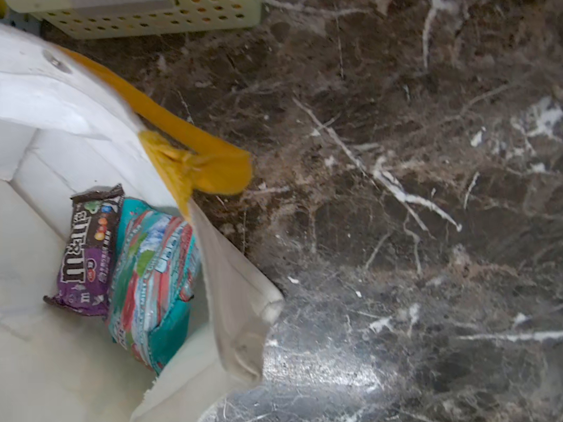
* **camera-to-point at column 470, row 214 distance:** 32.7 cm.
* **depth of the point at column 306, row 261:** 33.2 cm.
* **the point at column 522, row 122 observed depth:** 32.7 cm.
* **camera range to the point at column 153, row 57:** 34.4 cm.
